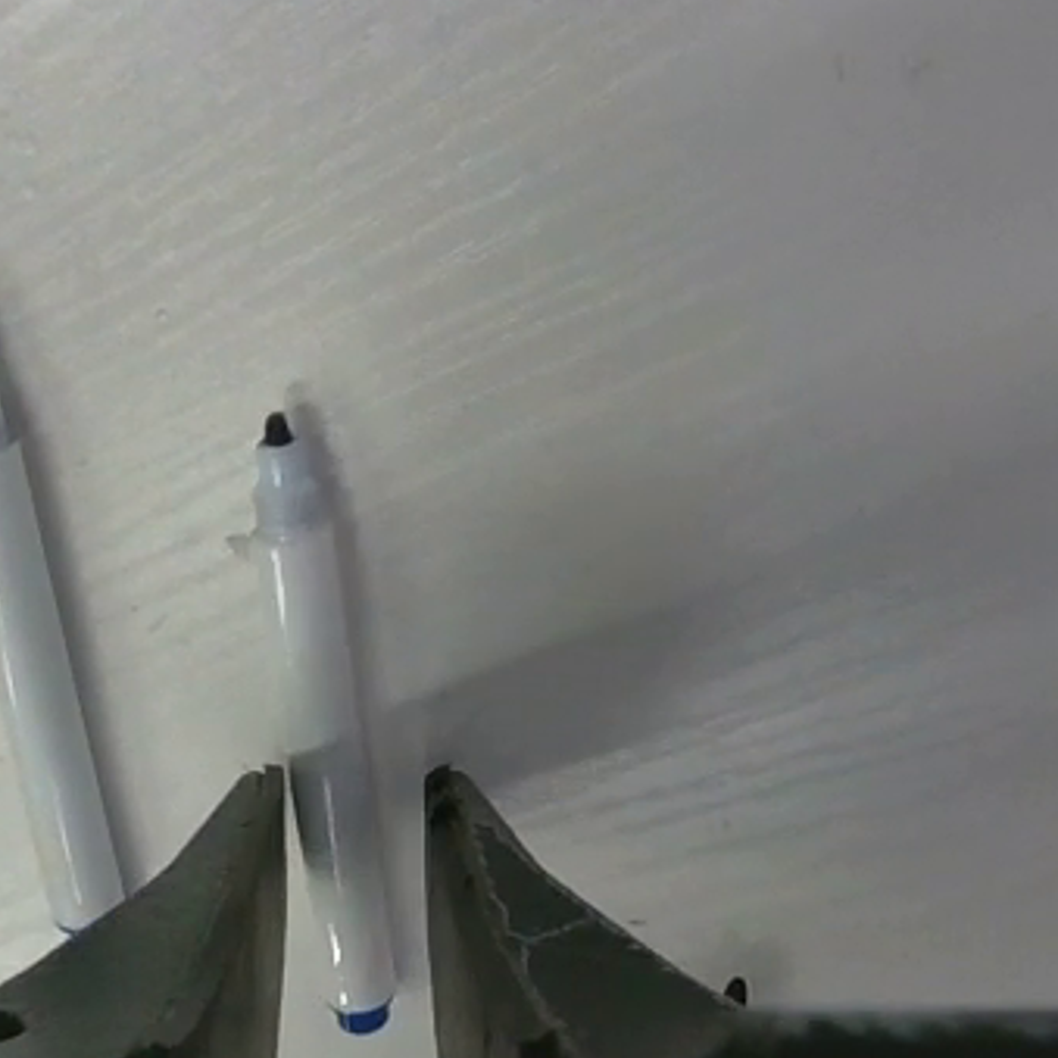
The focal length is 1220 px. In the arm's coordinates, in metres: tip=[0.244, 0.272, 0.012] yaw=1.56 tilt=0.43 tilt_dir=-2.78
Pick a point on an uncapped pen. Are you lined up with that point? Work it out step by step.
Uncapped pen: pixel (319, 694)
Spot straight below the gripper: (356, 790)
Offset right in the image ≈ -0.004 m
Offset up in the image ≈ 0.013 m
Image right, in the arm's axes = (cos(yaw), sin(yaw)) = (cos(1.56), sin(1.56)) = (0.011, 1.000)
Image up, in the arm's axes = (-sin(yaw), cos(yaw)) = (-1.000, 0.011)
Move = offset right × image right + offset up × image up = -0.004 × (0.011, 1.000) + 0.013 × (-1.000, 0.011) = (-0.013, -0.004) m
Target = tip + move = (0.244, 0.272) + (-0.013, -0.004) = (0.231, 0.268) m
Distance to move = √((-0.013)² + (-0.004)²) = 0.014 m
Lined up (within 0.02 m)? 0.014 < 0.02, so yes
